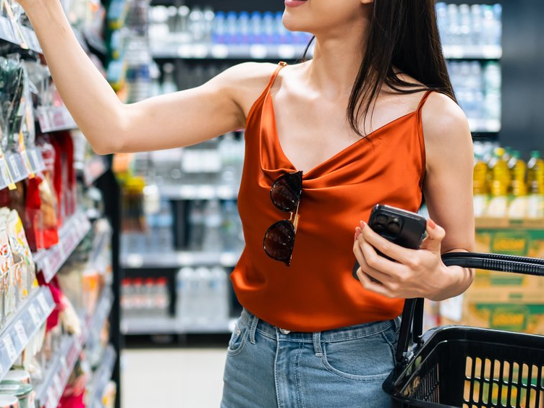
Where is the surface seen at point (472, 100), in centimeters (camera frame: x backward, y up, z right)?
(-558, 69, 134)

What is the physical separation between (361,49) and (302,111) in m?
0.17

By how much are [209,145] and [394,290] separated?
425cm

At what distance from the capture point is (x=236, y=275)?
157 cm

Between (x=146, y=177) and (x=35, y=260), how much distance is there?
3.52 metres

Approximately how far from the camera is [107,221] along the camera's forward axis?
11.5ft

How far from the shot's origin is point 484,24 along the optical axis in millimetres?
5524

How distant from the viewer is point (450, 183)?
1.51m

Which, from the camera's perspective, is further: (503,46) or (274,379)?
(503,46)

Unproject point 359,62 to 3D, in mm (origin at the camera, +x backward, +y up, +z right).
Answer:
(-1588, 273, 169)

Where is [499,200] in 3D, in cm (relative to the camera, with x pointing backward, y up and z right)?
(-376, 2, 101)

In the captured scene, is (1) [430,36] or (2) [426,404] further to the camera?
(1) [430,36]

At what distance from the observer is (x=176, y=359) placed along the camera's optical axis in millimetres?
5241

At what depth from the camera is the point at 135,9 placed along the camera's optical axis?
3.83 m

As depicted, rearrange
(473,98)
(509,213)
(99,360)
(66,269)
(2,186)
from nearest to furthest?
1. (2,186)
2. (66,269)
3. (99,360)
4. (509,213)
5. (473,98)

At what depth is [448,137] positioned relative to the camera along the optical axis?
1492mm

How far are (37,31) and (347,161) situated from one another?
605 millimetres

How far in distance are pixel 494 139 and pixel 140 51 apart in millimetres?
3002

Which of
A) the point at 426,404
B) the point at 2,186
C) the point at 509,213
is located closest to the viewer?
the point at 426,404

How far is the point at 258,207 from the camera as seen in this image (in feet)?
4.92

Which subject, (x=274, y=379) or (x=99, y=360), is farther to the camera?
(x=99, y=360)

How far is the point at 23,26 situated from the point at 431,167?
0.94m

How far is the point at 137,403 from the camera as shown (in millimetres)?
4392
